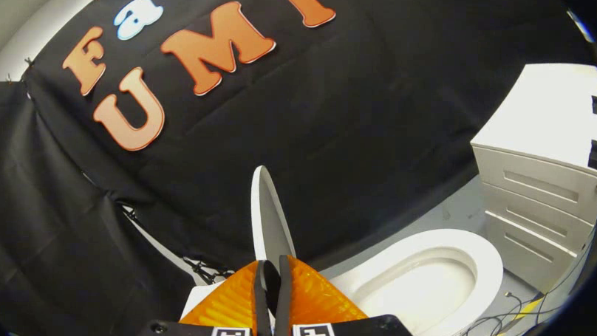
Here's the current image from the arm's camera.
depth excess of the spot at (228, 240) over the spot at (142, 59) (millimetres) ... 463
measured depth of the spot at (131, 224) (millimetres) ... 998
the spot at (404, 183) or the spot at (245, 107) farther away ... spot at (404, 183)
